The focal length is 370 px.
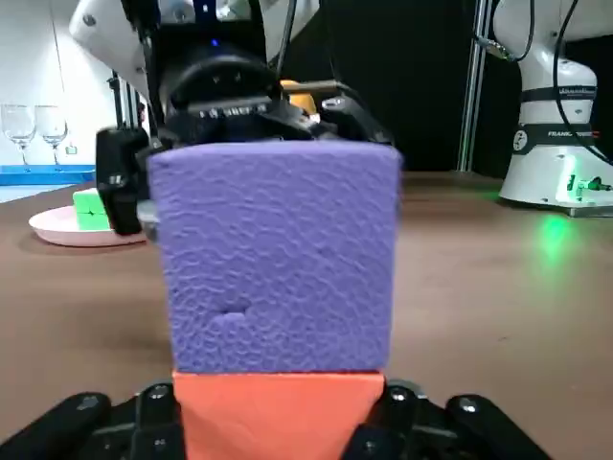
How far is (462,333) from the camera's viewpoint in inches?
9.78

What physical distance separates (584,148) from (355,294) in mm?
730

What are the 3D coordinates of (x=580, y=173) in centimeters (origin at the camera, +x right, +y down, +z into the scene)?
(47.3, -10.6, 63.9)

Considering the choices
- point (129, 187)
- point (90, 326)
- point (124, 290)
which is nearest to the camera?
point (129, 187)

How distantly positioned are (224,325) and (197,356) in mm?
12

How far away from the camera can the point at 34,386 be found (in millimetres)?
191

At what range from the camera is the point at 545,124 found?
642 mm

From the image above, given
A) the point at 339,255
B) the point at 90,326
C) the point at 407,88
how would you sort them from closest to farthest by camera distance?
the point at 339,255, the point at 90,326, the point at 407,88

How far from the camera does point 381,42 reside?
123.3 cm

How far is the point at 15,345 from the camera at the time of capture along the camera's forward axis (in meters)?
0.226

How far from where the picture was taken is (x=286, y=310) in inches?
3.78

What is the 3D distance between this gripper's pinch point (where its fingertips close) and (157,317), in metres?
0.146

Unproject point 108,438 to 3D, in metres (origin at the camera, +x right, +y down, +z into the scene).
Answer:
(-0.051, 0.052, 0.095)

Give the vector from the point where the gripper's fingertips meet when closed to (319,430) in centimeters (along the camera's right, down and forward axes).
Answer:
(1.1, 0.5, -5.2)

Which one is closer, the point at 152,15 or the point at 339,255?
the point at 339,255

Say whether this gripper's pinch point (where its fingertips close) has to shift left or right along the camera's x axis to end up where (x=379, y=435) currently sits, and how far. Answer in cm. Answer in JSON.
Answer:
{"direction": "right", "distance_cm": 2.4}

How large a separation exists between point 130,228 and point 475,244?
39.4cm

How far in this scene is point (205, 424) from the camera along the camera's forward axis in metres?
0.105

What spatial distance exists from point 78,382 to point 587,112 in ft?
2.592

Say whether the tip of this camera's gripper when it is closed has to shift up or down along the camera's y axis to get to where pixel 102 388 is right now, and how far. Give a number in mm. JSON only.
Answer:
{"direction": "down", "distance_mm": 28}

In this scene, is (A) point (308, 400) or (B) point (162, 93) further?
(B) point (162, 93)

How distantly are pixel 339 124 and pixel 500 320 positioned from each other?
188 millimetres

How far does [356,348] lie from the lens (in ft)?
0.325

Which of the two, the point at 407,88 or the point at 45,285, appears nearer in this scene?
the point at 45,285

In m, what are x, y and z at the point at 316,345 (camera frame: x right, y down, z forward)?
(0.002, 0.029, 0.098)

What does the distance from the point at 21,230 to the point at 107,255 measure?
192 millimetres

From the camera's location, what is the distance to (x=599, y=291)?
12.59 inches
